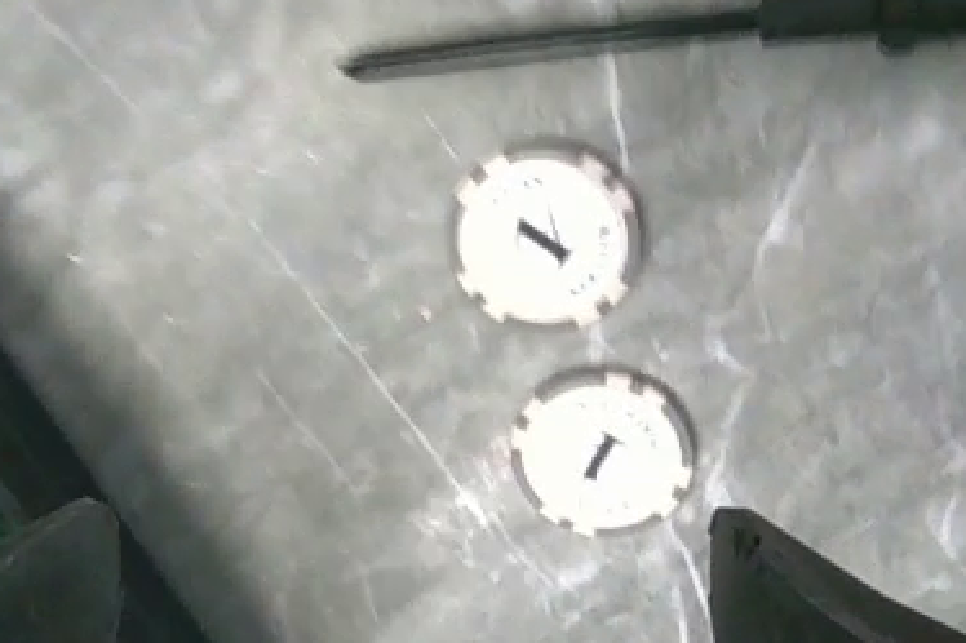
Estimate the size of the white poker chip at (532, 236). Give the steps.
True size ≈ 3.8 cm
Edge pixels: (455, 236), (639, 236)
Size in the image = 639 - 455 = 184 px
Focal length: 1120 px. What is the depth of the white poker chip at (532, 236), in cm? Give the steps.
Depth = focal length × true size / size in the image = 1120 × 3.8 / 184 = 23.1 cm
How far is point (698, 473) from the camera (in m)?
0.25
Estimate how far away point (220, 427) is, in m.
0.27
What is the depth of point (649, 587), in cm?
26.0
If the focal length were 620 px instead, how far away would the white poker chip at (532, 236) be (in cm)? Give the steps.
Depth = focal length × true size / size in the image = 620 × 3.8 / 184 = 12.8 cm
